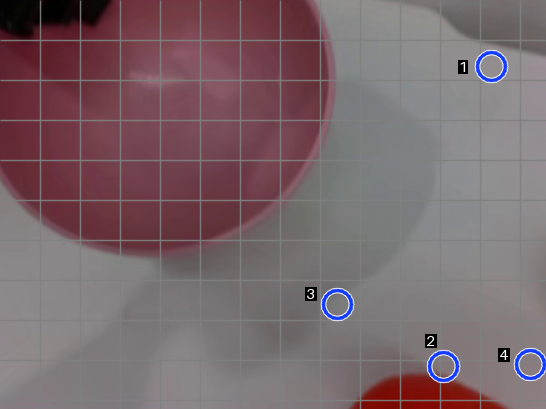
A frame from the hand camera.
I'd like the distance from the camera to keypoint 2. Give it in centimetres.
Roughly 25.0 cm.
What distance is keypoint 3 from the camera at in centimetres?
Roughly 28.2 cm.
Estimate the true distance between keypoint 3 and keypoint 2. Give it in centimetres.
Roughly 5.8 cm.
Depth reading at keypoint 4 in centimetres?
Roughly 24.1 cm.
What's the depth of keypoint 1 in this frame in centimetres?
Roughly 36.7 cm.
